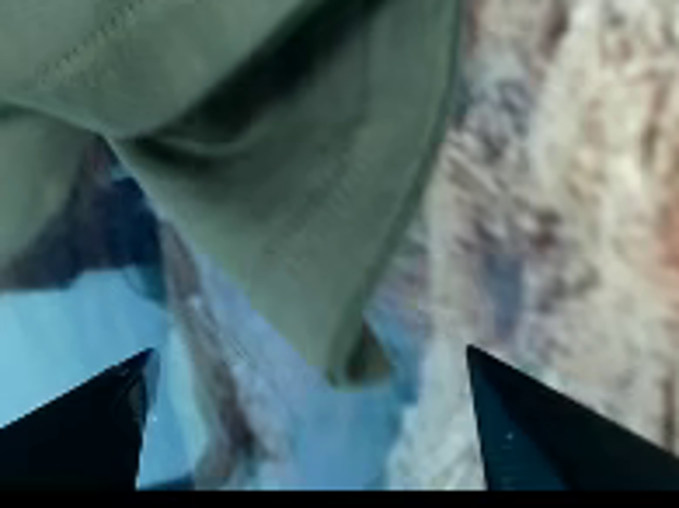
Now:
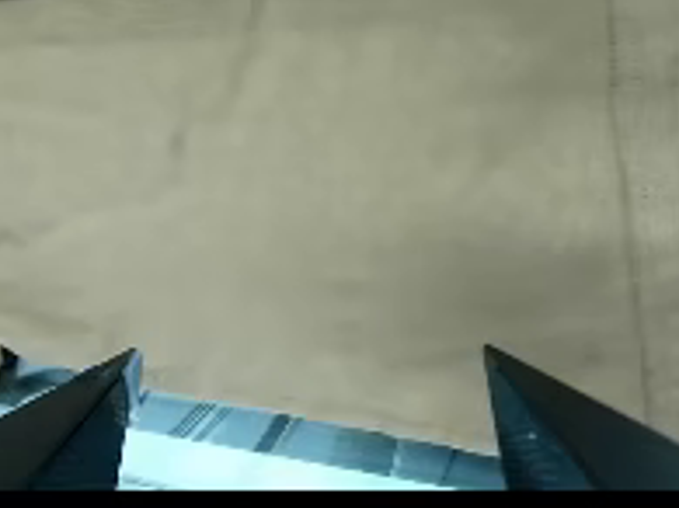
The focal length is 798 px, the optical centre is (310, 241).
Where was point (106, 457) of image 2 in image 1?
on the gripper
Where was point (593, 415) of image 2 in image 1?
on the gripper
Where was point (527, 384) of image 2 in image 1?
on the gripper
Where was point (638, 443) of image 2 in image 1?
on the gripper
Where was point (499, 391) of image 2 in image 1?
on the gripper
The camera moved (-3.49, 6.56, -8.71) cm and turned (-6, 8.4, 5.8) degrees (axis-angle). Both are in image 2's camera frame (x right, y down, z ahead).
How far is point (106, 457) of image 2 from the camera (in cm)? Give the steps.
Match in image 1: it moves with the camera, so can't triangulate
Estimated depth ≈ 17.3 cm
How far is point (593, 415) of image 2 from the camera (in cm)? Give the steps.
Match in image 1: it moves with the camera, so can't triangulate
Estimated depth ≈ 15.3 cm
